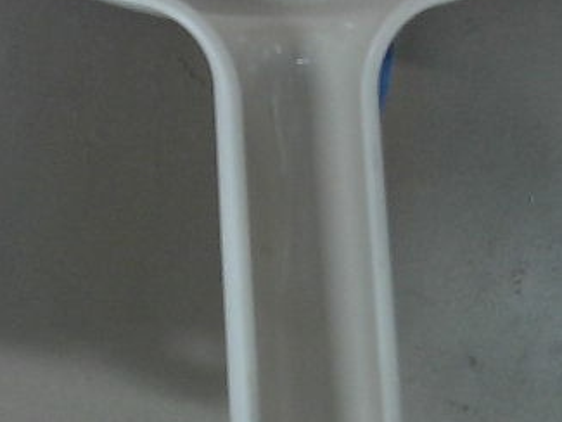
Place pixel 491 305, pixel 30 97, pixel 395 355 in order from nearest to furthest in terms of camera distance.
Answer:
1. pixel 395 355
2. pixel 30 97
3. pixel 491 305

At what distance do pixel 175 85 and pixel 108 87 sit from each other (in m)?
0.02

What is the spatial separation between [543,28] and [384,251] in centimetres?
11.5

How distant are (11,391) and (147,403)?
0.129ft

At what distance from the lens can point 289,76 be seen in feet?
0.52

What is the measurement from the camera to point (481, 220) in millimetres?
235

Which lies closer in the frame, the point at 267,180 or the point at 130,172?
the point at 267,180

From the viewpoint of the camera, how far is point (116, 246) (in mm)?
225

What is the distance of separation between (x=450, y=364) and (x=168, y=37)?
125mm

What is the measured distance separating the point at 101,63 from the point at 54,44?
1.3 centimetres

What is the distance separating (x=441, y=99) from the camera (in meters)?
0.23

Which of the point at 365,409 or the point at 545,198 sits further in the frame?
the point at 545,198

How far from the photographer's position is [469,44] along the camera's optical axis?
22.8 centimetres

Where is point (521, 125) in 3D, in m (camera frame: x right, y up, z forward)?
(0.069, 0.024, 0.233)

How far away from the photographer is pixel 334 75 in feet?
0.51

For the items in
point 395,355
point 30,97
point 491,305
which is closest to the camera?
point 395,355

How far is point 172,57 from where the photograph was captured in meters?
0.22

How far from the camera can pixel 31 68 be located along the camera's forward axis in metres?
0.22

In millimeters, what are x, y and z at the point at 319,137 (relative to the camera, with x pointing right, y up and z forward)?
(7, 14, 156)

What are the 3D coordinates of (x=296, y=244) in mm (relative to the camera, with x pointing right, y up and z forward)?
(3, -6, 154)

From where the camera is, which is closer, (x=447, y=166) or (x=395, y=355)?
(x=395, y=355)

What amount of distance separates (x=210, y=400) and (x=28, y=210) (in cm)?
7.6

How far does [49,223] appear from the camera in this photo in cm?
22.2
